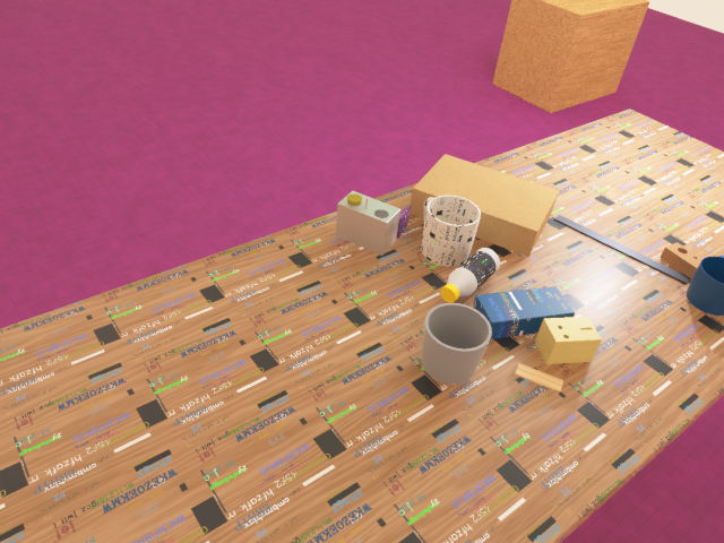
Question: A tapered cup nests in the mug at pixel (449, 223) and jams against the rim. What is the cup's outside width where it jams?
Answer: 3.6 in

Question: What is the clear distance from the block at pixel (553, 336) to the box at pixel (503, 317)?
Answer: 0.6 in

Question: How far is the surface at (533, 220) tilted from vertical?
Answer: 90 degrees

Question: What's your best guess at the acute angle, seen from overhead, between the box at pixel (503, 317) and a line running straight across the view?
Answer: 14 degrees

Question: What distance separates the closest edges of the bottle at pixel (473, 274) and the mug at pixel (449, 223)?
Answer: 0.5 in

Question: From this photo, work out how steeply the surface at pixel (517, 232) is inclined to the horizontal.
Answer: 89 degrees

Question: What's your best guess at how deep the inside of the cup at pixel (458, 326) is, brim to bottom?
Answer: 3.0 in

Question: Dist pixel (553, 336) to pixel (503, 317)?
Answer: 3.2 in

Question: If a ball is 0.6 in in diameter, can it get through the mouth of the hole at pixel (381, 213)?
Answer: Yes

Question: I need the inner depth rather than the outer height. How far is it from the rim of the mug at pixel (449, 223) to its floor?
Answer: 3.6 in

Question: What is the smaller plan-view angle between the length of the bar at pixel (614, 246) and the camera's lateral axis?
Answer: 42 degrees

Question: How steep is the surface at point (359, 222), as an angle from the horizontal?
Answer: 90 degrees

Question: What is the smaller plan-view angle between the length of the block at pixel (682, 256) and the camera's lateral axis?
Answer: 59 degrees

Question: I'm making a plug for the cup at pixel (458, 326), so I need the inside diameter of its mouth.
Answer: 3.5 in

